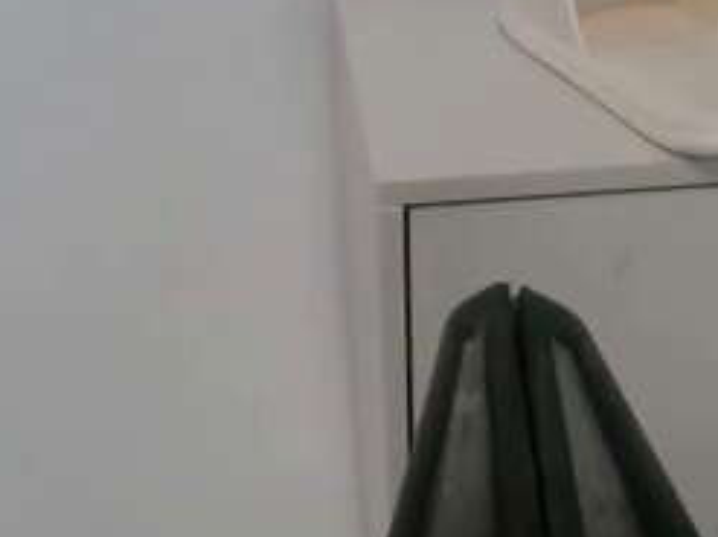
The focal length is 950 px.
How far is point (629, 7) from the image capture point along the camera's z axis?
321 mm

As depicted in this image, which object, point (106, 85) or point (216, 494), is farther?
point (216, 494)

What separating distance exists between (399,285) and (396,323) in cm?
1.3

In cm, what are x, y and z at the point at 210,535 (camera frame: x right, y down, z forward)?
(-9.6, 17.5, 61.9)

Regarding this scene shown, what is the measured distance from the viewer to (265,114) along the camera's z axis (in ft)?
1.57

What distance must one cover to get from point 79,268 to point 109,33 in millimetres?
126

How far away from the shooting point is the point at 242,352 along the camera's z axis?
547 mm

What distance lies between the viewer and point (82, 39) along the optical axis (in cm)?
45.6

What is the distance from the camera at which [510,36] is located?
13.43 inches

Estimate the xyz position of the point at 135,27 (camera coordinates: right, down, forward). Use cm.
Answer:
(-10.1, -10.9, 45.6)

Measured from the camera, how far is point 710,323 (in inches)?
11.49

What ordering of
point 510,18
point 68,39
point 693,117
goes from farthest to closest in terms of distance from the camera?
1. point 68,39
2. point 510,18
3. point 693,117

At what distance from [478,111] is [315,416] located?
0.32 meters

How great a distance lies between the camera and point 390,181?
0.827 ft

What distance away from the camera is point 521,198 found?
10.23 inches

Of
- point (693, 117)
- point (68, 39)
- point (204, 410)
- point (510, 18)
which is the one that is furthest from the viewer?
point (204, 410)

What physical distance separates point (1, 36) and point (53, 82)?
29 millimetres

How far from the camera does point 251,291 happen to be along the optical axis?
52.6 centimetres

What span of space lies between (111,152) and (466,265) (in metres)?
0.27

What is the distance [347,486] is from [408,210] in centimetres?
38.9

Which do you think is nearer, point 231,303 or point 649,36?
point 649,36

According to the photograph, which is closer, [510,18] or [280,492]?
[510,18]

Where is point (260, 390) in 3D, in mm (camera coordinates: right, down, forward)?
(-57, 72, 561)
